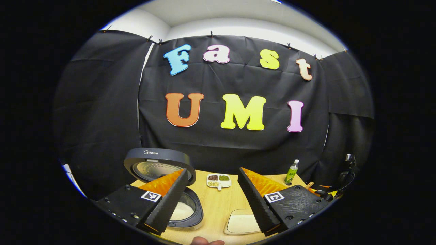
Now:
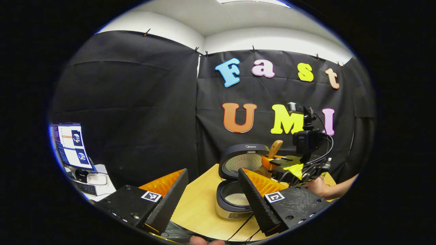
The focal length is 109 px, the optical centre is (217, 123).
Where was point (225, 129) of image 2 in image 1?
[168, 122]
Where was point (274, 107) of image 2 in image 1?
[225, 96]
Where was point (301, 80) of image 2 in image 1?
[262, 67]
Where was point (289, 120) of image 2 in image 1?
[244, 112]
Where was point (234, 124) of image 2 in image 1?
[177, 117]
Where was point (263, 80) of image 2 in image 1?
[215, 66]
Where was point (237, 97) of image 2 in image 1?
[183, 86]
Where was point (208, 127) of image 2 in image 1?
[151, 121]
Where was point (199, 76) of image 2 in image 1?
[146, 65]
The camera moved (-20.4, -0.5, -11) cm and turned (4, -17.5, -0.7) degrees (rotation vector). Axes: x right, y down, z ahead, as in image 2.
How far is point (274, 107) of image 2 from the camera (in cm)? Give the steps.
In image 1: (225, 96)
Lens distortion: too large to triangulate
Estimated depth ≈ 84.6 cm
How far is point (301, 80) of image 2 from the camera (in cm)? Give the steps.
In image 1: (262, 67)
Lens distortion: too large to triangulate
Estimated depth ≈ 70.3 cm
